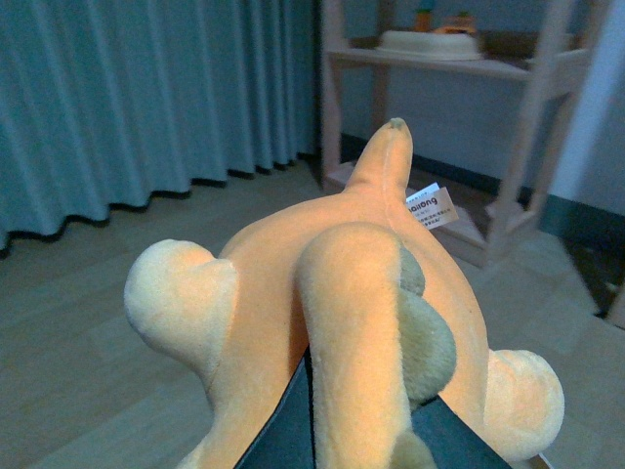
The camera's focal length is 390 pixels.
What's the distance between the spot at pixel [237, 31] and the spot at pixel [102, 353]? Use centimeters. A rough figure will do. Around 104 cm, point to point.
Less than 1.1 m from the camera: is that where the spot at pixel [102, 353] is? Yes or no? yes
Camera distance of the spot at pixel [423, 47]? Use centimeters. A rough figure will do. Looks like 104 cm.
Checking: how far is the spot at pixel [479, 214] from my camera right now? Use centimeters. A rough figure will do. Estimated at 115 cm.
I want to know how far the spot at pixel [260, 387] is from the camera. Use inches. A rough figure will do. Maybe 5 in.
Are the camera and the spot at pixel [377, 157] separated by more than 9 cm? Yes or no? yes
